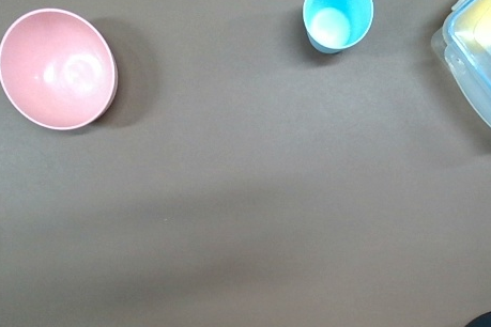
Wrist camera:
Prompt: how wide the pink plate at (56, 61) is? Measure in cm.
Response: Roughly 13.6 cm.

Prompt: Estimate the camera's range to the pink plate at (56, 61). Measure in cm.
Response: About 51.8 cm from the camera.

